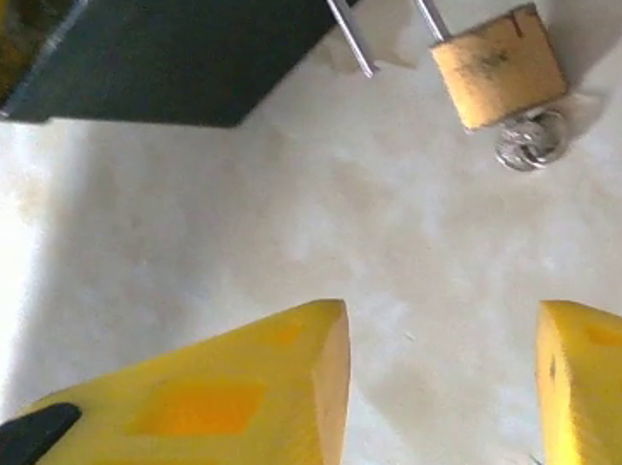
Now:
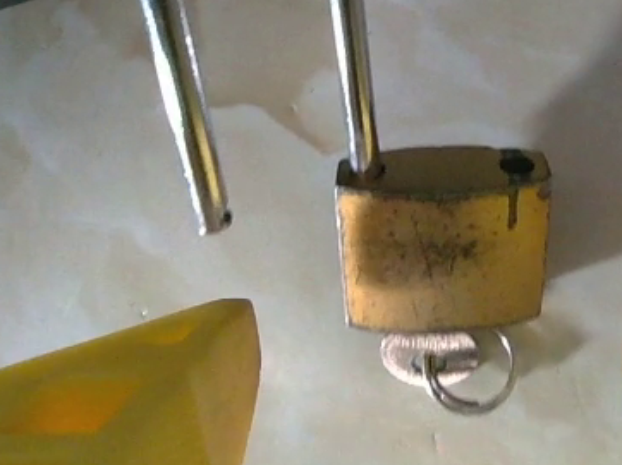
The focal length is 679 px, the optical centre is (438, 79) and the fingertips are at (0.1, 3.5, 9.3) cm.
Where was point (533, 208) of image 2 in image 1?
[528, 22]
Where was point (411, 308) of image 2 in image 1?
[490, 103]
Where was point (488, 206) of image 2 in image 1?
[502, 27]
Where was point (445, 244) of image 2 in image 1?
[490, 56]
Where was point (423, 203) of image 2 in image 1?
[469, 36]
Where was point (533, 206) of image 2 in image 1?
[527, 21]
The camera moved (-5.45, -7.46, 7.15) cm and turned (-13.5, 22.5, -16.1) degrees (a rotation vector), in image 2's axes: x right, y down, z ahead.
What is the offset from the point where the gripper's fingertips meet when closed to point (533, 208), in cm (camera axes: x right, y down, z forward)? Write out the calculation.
In image 1: (528, 22)
Lens distortion: small
Without the rotation = (528, 22) rotated by (13.5, -22.5, 16.1) degrees = (295, -158)
Parallax in y = -158 − 208 = -366 px
Pixels from centre = -158 − 79 = -237 px
Depth = (focal length × move down − pixels from centre × move ahead) / parallax = (679 × (-7.46) − (-237) × 7.15) / (-366) = (-5065.34 − (-1694.55)) / (-366) = -3370.79 / (-366) = 9.2 cm
Right of the camera = (x − centre x) × depth / focal length = (533 − 438) × 9.2 / 679 = 1.3 cm
Down from the camera = (y − centre y) × depth / focal length = (208 − 79) × 9.2 / 679 = 1.7 cm
From the fingertips = (right, down, depth) − fingertips = (1.3, 1.7, 9.2) − (0.1, 3.5, 9.3) = (1.2, -1.8, -0.1) cm
Between the fingers? maybe
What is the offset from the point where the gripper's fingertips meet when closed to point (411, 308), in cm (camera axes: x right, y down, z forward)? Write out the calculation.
In image 1: (490, 103)
Lens distortion: small
Without the rotation = (490, 103) rotated by (13.5, -22.5, 16.1) degrees = (231, -87)
Parallax in y = -87 − 308 = -395 px
Pixels from centre = -87 − 79 = -166 px
Depth = (focal length × move down − pixels from centre × move ahead) / parallax = (679 × (-7.46) − (-166) × 7.15) / (-395) = (-5065.34 − (-1186.9)) / (-395) = -3878.44 / (-395) = 9.8 cm
Right of the camera = (x − centre x) × depth / focal length = (411 − 438) × 9.8 / 679 = -0.4 cm
Down from the camera = (y − centre y) × depth / focal length = (308 − 79) × 9.8 / 679 = 3.3 cm
From the fingertips = (right, down, depth) − fingertips = (-0.4, 3.3, 9.8) − (0.1, 3.5, 9.3) = (-0.5, -0.2, 0.5) cm
Between the fingers? maybe
